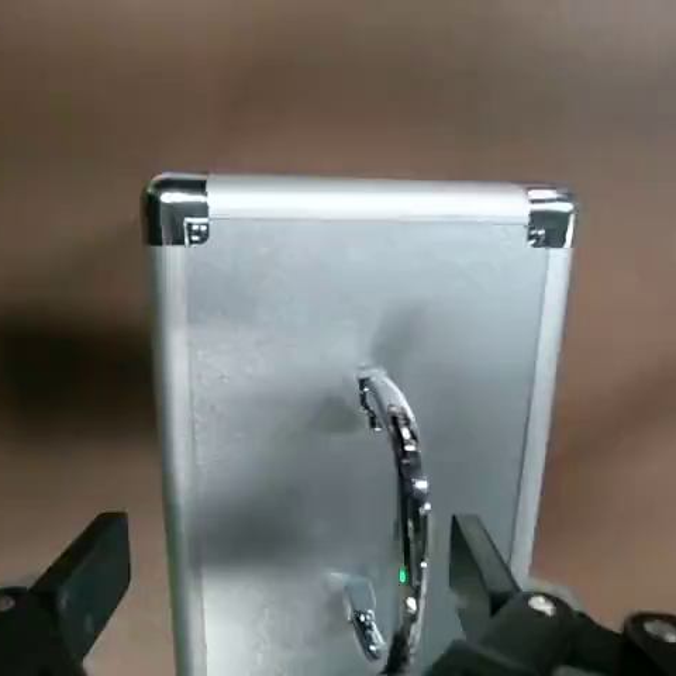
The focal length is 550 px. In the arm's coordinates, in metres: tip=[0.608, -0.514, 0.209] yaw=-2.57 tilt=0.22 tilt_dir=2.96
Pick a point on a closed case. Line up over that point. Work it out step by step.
Closed case: at (278, 423)
Spot straight below the gripper: (280, 443)
Offset right in the image ~ 0.000 m
Offset up in the image ~ 0.007 m
Image right, in the arm's axes = (cos(yaw), sin(yaw)) = (cos(-2.57), sin(-2.57)) = (-0.841, -0.541)
Image up, in the arm's axes = (-sin(yaw), cos(yaw)) = (0.541, -0.841)
Move = offset right * image right + offset up * image up = 0.000 * (-0.841, -0.541) + 0.007 * (0.541, -0.841) = (0.004, -0.006) m
Goal = tip + move = (0.608, -0.514) + (0.004, -0.006) = (0.612, -0.520) m
Length of the move = sqrt(0.004**2 + (-0.006)**2) = 0.007 m
Already lined up (within 0.02 m)? 0.007 < 0.02, so yes
